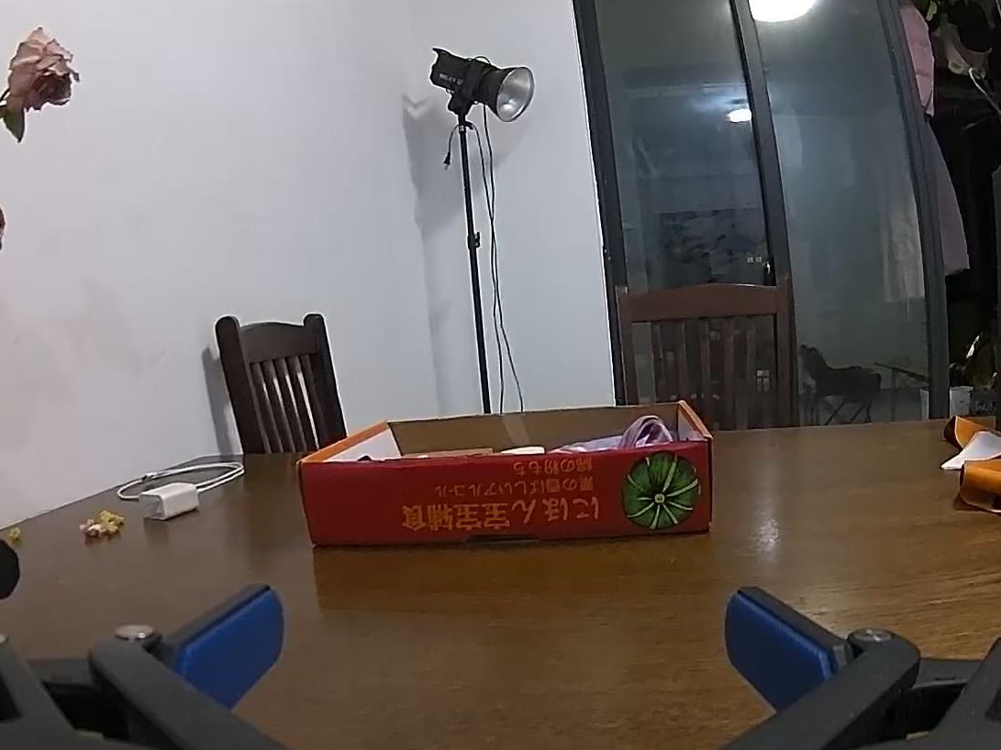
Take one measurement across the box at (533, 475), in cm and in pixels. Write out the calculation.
True size ≈ 32.0 cm
Opposite edges: (301, 487), (710, 466)
Size in the image = sqrt((710 - 301)^2 + (487 - 466)^2) = 410 px
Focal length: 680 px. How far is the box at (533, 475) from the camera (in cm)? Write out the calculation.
Distance from the camera = focal length * true size / size in the image = 680 * 32.0 / 410 = 53.1 cm
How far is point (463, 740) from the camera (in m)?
0.264
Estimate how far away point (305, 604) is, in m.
0.425
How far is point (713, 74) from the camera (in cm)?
206.9
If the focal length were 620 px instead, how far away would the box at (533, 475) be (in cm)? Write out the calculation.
Distance from the camera = focal length * true size / size in the image = 620 * 32.0 / 410 = 48.4 cm
